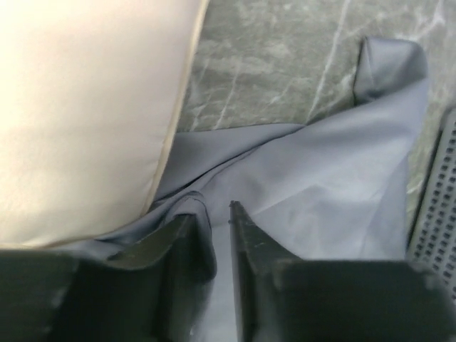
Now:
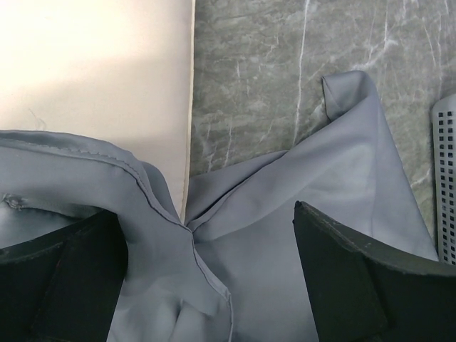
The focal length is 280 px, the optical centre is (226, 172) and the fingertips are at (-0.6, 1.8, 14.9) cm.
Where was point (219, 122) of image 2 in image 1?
[223, 59]
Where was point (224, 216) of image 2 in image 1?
[209, 199]
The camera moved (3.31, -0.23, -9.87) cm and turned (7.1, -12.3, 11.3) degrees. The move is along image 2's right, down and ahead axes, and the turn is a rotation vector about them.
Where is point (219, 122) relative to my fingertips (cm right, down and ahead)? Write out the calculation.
Same point in image 1: (223, 59)
Lens distortion: small
Without the rotation = (223, 59) rotated by (-7.1, 12.3, -11.3) degrees = (264, 93)
Shift in x = 264 - 219 = 45 px
Pixels from centre = 264 - 226 = 38 px
Depth = (focal length * move right - pixels from centre * move ahead) / shift = (280 * 3.31 - 38 * (-9.87)) / 45 = (926.8 - (-375.06)) / 45 = 1301.86 / 45 = 28.9 cm
Right of the camera = (x - centre x) * depth / focal length = (219 - 226) * 28.9 / 280 = -0.7 cm
Down from the camera = (y - centre y) * depth / focal length = (122 - 172) * 28.9 / 280 = -5.2 cm
Offset = (right, down, depth) - fingertips = (-0.7, -5.2, 28.9) - (-0.6, 1.8, 14.9) = (-0.1, -7.0, 14.0) cm
Would the fingertips close on that exact spot? no
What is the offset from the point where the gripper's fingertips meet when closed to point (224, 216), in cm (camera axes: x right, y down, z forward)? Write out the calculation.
Same point in image 1: (209, 199)
Lens distortion: small
Without the rotation = (209, 199) rotated by (-7.1, 12.3, -11.3) degrees = (279, 232)
Shift in x = 279 - 224 = 55 px
Pixels from centre = 279 - 226 = 53 px
Depth = (focal length * move right - pixels from centre * move ahead) / shift = (280 * 3.31 - 53 * (-9.87)) / 55 = (926.8 - (-523.11)) / 55 = 1449.91 / 55 = 26.4 cm
Right of the camera = (x - centre x) * depth / focal length = (224 - 226) * 26.4 / 280 = -0.2 cm
Down from the camera = (y - centre y) * depth / focal length = (216 - 172) * 26.4 / 280 = 4.1 cm
Offset = (right, down, depth) - fingertips = (-0.2, 4.1, 26.4) - (-0.6, 1.8, 14.9) = (0.4, 2.3, 11.5) cm
Would the fingertips close on that exact spot? no
